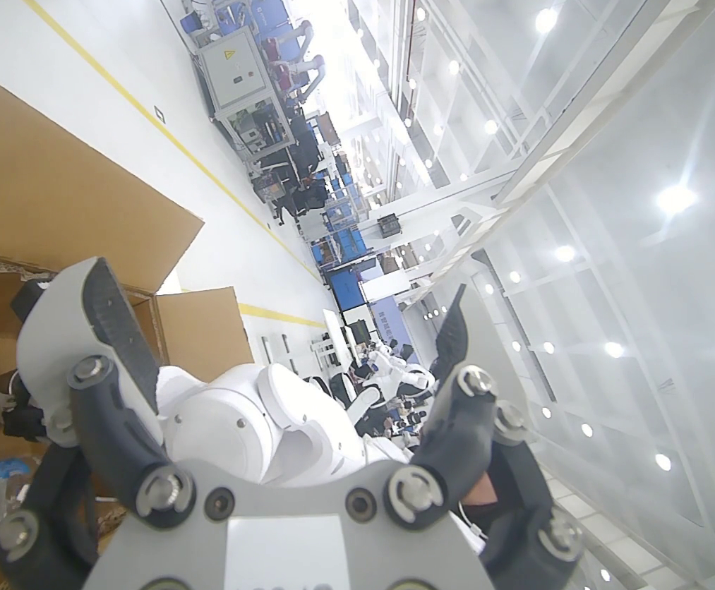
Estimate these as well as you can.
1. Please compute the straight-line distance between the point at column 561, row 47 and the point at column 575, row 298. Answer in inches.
175.8in
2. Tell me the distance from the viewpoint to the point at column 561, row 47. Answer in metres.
4.754m
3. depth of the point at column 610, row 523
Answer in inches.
309.2in
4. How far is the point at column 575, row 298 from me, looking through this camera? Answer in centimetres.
720.1cm
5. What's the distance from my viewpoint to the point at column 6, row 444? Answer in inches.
12.0in
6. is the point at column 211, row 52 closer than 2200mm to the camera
no
